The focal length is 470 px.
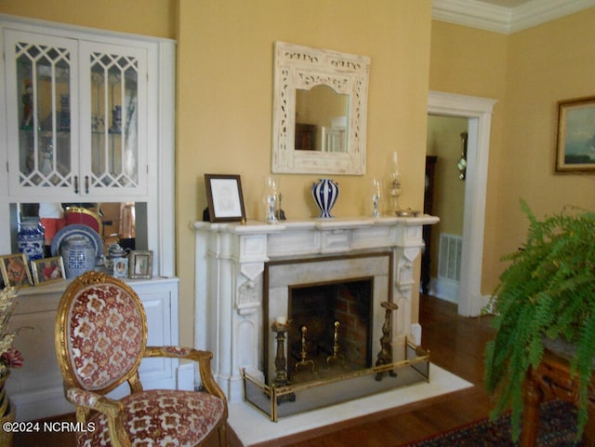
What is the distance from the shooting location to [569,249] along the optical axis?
4.95 ft

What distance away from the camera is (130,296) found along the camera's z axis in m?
2.18

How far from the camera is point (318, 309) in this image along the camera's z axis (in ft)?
11.8

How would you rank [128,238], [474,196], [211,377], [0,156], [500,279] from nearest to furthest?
1. [500,279]
2. [211,377]
3. [0,156]
4. [128,238]
5. [474,196]

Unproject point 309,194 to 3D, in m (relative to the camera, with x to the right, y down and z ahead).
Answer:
(0.08, -0.21, 3.32)

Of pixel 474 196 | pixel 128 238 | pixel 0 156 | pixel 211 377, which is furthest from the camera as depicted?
pixel 474 196

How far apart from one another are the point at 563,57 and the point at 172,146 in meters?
3.55

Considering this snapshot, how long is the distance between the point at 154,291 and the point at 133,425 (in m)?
1.16

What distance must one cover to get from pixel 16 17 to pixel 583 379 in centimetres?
306

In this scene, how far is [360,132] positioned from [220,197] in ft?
3.91

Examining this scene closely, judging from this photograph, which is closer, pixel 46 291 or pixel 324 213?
pixel 46 291

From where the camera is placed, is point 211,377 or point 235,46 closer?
point 211,377

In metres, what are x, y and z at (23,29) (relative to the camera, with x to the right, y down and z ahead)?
(-1.51, -1.07, 2.57)

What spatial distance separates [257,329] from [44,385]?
4.15ft

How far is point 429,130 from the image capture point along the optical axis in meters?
5.74

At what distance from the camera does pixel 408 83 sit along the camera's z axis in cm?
364

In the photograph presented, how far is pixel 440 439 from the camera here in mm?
2553

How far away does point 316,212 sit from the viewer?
11.0ft

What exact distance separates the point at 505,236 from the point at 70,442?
4.13 m

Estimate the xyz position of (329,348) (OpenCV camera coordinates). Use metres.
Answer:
(0.25, 0.96, 3.59)

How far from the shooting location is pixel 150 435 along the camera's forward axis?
1.79 meters

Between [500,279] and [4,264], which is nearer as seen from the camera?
[500,279]

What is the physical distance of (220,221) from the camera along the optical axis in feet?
9.41
